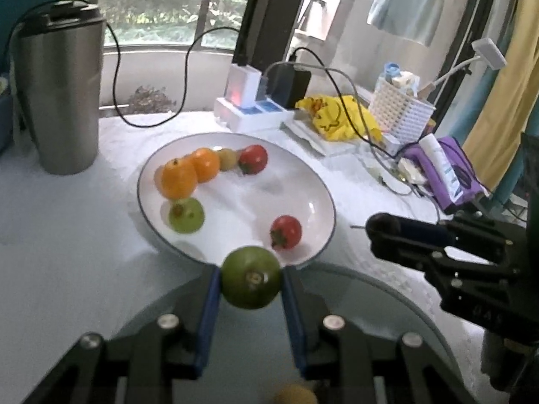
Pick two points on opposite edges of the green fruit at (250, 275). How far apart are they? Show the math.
Real size ≈ 3.0 cm
Edges: (249, 245), (252, 309)
Size in pixels = sqrt((252 - 249)^2 + (309 - 245)^2) = 64 px
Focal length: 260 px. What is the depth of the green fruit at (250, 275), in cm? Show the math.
Depth = focal length * real size / size in pixels = 260 * 3.0 / 64 = 12.2 cm
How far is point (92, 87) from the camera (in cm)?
19.0
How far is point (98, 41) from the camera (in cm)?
16.4
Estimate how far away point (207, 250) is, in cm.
20.1
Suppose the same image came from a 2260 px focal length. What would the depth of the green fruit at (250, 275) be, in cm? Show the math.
Depth = focal length * real size / size in pixels = 2260 * 3.0 / 64 = 105.9 cm
